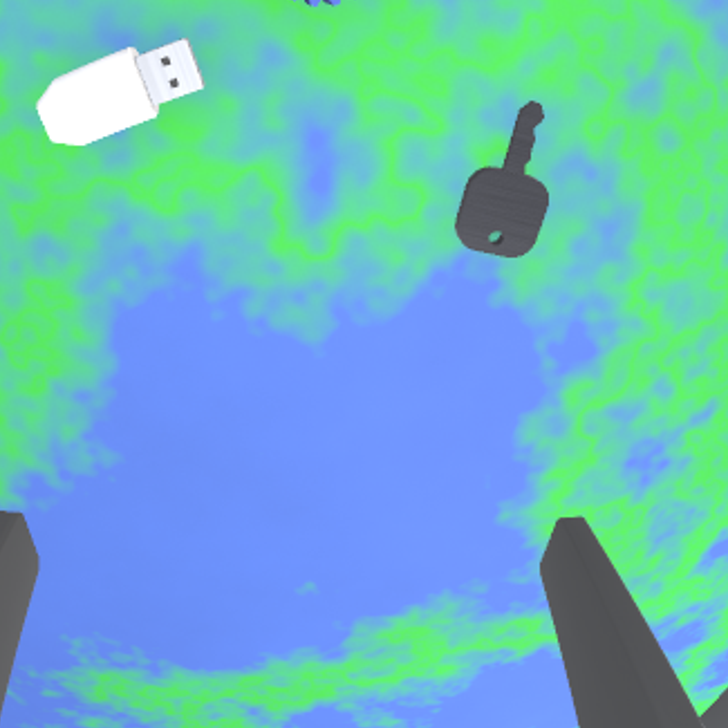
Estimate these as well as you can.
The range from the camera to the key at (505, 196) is 15.5 centimetres.
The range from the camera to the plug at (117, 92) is 12.3 centimetres.
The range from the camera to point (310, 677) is 27.5 centimetres.
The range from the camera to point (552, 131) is 15.0 centimetres.
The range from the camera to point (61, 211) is 14.5 centimetres.
